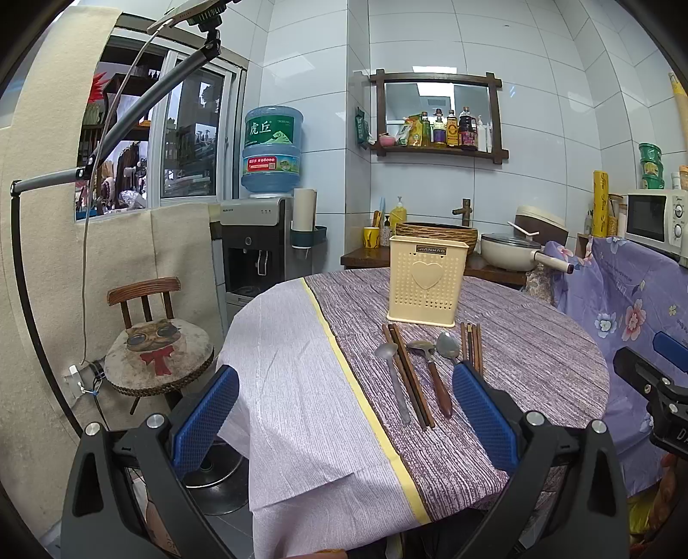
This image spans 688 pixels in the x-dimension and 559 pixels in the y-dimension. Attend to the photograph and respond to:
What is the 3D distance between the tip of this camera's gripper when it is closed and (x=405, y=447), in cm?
15.2

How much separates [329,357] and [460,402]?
11.04 inches

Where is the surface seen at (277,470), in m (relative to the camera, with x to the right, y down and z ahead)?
(-0.067, 0.178, 0.208)

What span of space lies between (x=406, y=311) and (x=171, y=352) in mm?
539

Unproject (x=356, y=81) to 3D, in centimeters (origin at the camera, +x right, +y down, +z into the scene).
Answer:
(5.8, -104.9, 103.0)

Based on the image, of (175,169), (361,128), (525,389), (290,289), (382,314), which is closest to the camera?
(525,389)

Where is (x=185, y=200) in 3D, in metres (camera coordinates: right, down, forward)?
(-0.657, -0.367, 0.900)

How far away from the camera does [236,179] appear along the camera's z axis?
1.107 meters

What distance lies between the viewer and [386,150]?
129.4cm

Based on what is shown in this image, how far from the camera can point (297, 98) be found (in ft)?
3.356

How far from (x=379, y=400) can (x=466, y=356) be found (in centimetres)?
16.5

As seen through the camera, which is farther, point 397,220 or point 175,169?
point 397,220

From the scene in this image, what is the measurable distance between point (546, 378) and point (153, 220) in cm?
112.9

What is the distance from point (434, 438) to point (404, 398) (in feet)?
0.224

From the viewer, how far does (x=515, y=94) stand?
952 mm

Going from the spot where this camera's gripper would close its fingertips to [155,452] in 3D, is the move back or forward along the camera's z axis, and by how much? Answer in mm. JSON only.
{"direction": "back", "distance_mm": 82}

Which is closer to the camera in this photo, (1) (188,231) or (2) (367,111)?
(1) (188,231)

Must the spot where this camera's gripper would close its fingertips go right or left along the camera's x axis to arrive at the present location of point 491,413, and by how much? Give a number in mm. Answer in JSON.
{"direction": "right", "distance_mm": 51}

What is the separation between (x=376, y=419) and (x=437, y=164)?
4.551 feet

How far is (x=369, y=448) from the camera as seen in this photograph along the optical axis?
0.212 meters

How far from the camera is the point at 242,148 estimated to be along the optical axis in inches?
40.64

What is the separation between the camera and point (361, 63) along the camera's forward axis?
3.464ft

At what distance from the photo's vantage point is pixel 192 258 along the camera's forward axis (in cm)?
93.2

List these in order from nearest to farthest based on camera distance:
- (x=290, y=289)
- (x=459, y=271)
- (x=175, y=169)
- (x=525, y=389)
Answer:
(x=525, y=389) → (x=459, y=271) → (x=290, y=289) → (x=175, y=169)

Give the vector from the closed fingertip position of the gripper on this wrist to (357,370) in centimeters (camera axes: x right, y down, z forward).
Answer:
(1.8, 7.3, 20.7)

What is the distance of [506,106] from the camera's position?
1.003 meters

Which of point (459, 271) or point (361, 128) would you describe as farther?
point (361, 128)
